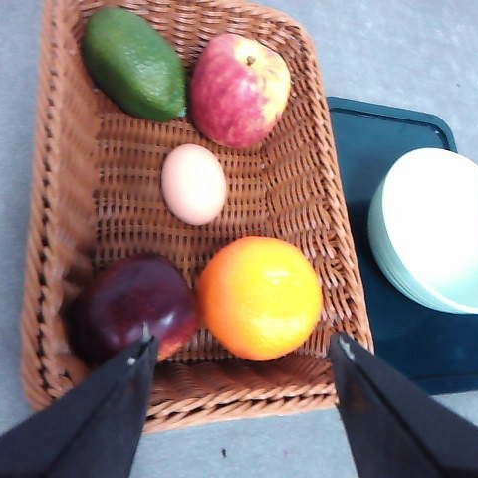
### Disregarding distance from the camera, which is smaller: the red apple at (240, 82) or the egg at (193, 181)?
a. the red apple
b. the egg
b.

### What 3D move in camera directions (left/right, up/down, forward/back) takes the egg at (193, 181) to the position of the green avocado-like fruit at (131, 62)?
a. left 4.0 cm; up 7.8 cm; forward 0.2 cm
b. left 4.0 cm; down 7.8 cm; forward 0.2 cm
c. right 4.0 cm; up 7.8 cm; forward 0.2 cm
d. right 4.0 cm; down 7.8 cm; forward 0.2 cm
a.

### If the green avocado-like fruit at (131, 62) stays put, which way does the red apple at (240, 82) go to reach it, right or left?
a. right
b. left
b.

### Which direction in the image, down or up, should the egg at (193, 181) be moved toward the red apple at (240, 82)?
a. down
b. up
b.

### I'm curious, is the green avocado-like fruit at (131, 62) wider than 8 cm?
a. Yes
b. No
b.

